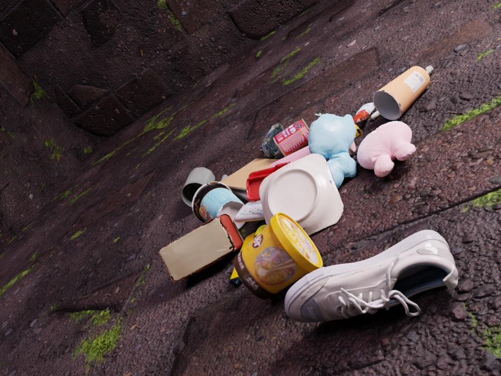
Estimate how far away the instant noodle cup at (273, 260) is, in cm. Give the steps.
Edge pixels: (240, 280), (308, 235)
True size across the line of sight ≈ 14.0 cm
Size in pixels = √((308 - 240)² + (280 - 235)²) = 82 px
Focal length ≈ 480 px
Distance = focal length × true size / size in pixels = 480 × 14.0 / 82 = 82.0 cm
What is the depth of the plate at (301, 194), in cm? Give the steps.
Edge pixels: (262, 212), (335, 183)
True size across the line of sight ≈ 15.3 cm
Size in pixels = √((335 - 262)² + (212 - 183)²) = 79 px
Distance = focal length × true size / size in pixels = 480 × 15.3 / 79 = 93.0 cm
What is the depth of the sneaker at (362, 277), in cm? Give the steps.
Edge pixels: (289, 318), (453, 258)
True size across the line of sight ≈ 23.5 cm
Size in pixels = √((453 - 289)² + (318 - 258)²) = 175 px
Distance = focal length × true size / size in pixels = 480 × 23.5 / 175 = 64.5 cm
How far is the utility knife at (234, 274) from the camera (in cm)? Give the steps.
Edge pixels: (251, 233), (236, 287)
True size across the line of sight ≈ 11.3 cm
Size in pixels = √((251 - 236)² + (287 - 233)²) = 56 px
Distance = focal length × true size / size in pixels = 480 × 11.3 / 56 = 96.9 cm
